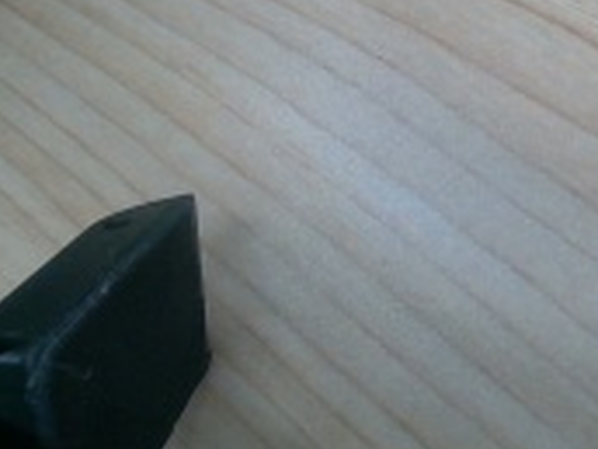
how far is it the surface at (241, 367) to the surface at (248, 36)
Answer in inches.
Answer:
2.2 inches
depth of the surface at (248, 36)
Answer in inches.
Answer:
5.1 inches or so.
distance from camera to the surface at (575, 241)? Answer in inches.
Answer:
Looks like 4.1 inches.
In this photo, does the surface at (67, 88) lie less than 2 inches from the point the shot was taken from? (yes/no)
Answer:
no
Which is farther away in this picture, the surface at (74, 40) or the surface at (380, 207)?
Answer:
The surface at (74, 40) is more distant.
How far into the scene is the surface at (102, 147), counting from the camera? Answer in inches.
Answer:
Looks like 4.8 inches.
